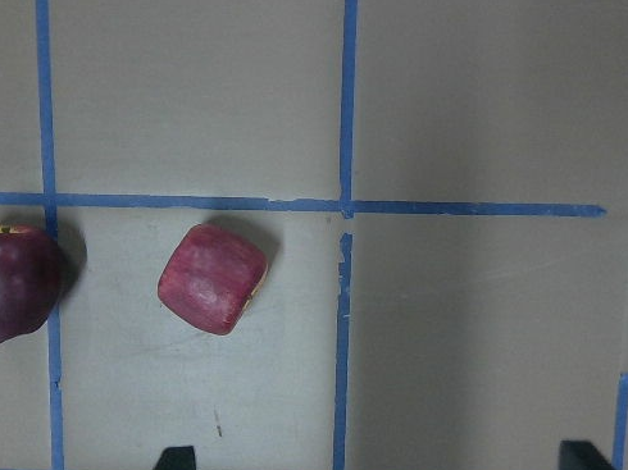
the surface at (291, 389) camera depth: 19.6 inches.
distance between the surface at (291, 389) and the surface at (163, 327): 4.7 inches.
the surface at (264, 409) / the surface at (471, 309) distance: 7.5 inches.
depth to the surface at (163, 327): 19.4 inches.
